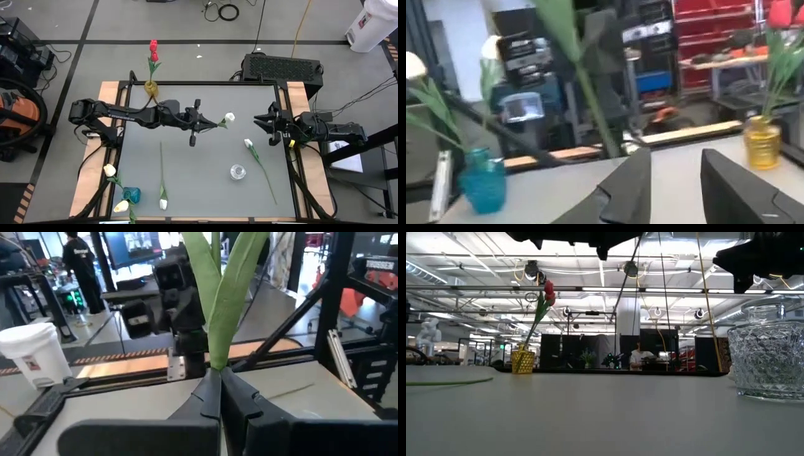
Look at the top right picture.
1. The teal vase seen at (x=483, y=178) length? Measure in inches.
5.1 in, roughly.
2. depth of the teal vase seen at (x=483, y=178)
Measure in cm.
59.9 cm, roughly.
